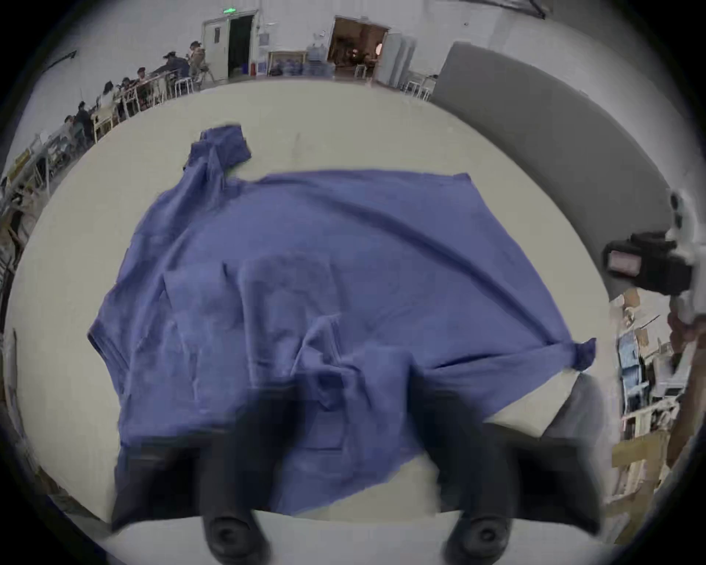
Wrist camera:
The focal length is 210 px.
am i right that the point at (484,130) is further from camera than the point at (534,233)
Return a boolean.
True

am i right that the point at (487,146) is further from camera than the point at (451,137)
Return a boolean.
True

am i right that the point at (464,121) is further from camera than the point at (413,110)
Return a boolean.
True

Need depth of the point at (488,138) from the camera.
About 756 millimeters.

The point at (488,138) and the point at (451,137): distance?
About 462 millimeters.

